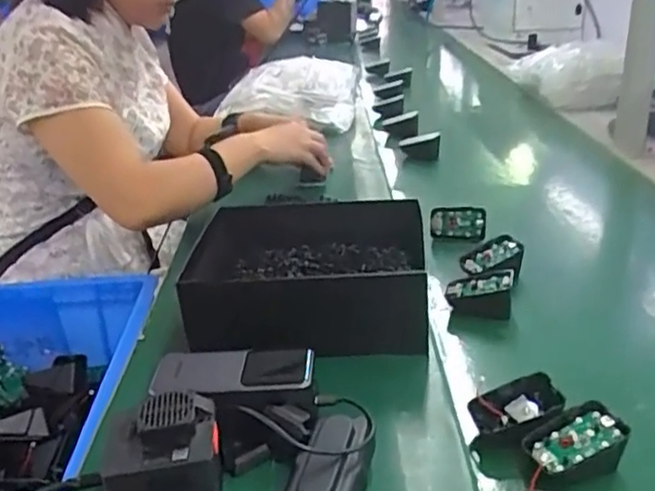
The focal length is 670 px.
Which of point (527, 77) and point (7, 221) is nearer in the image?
point (7, 221)

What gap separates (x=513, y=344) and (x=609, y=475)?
199 millimetres

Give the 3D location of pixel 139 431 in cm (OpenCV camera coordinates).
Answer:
(-13.3, 13.1, 47.5)

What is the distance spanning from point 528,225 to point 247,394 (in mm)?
564

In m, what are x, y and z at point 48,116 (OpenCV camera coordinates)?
(-0.369, -0.170, 0.887)

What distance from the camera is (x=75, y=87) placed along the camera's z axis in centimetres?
87.7

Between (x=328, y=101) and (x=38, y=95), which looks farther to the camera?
(x=328, y=101)

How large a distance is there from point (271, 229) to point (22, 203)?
47.3cm

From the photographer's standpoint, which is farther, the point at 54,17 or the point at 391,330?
the point at 54,17

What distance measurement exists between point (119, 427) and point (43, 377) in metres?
0.394

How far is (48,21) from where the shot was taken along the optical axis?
0.920 metres

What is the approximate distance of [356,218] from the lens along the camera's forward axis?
2.588 ft

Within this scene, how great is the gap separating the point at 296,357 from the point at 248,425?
6.9 cm

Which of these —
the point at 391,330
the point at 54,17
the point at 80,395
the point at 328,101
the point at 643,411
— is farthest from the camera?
the point at 328,101

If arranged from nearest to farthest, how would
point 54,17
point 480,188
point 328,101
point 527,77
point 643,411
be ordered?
point 643,411 < point 54,17 < point 480,188 < point 328,101 < point 527,77

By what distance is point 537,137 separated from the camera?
162.5cm

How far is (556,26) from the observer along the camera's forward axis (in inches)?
93.37

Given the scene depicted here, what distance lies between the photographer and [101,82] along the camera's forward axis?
36.96 inches

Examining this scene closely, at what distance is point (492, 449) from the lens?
0.516 m

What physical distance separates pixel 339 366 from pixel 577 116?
1208 millimetres

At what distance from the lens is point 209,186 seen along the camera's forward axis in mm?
904

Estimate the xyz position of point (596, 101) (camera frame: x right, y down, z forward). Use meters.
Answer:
(0.609, -0.325, 1.521)

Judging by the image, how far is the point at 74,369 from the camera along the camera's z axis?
2.775 ft
